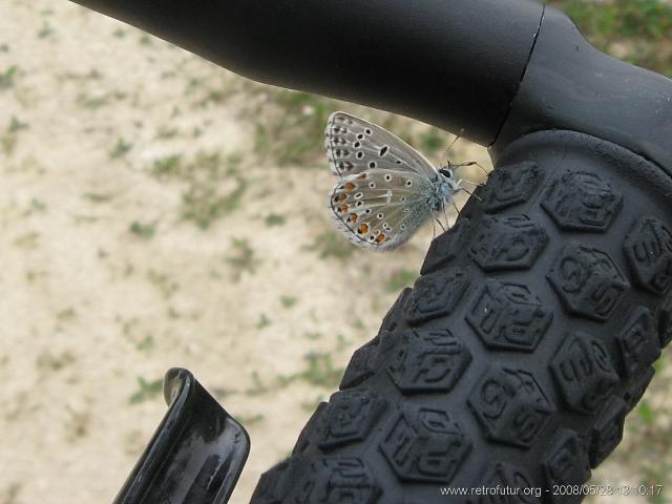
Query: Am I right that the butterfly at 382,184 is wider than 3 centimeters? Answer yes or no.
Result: no
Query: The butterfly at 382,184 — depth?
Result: Around 15.3 centimeters.
